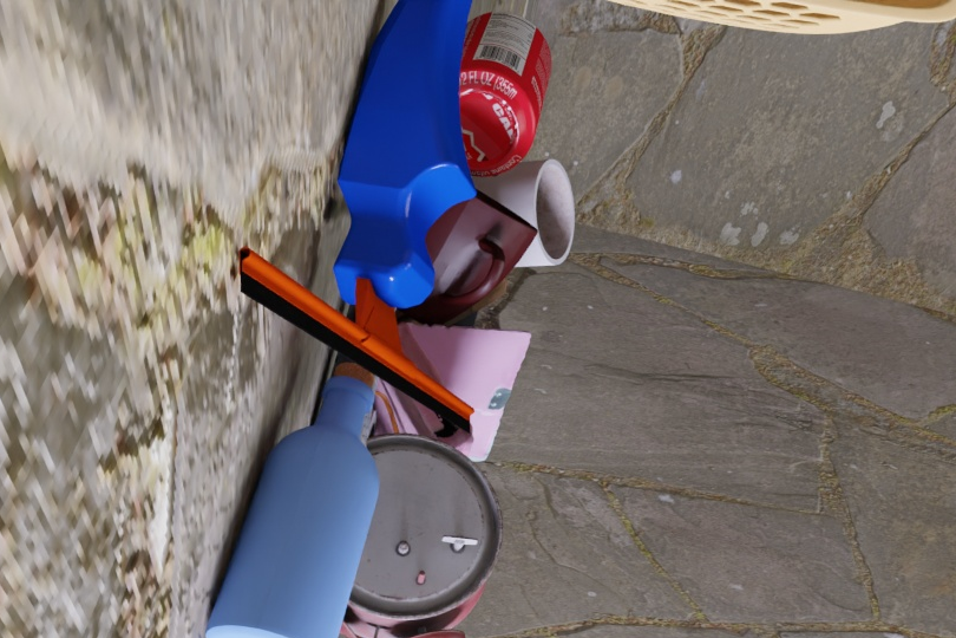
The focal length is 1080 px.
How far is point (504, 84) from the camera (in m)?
0.710
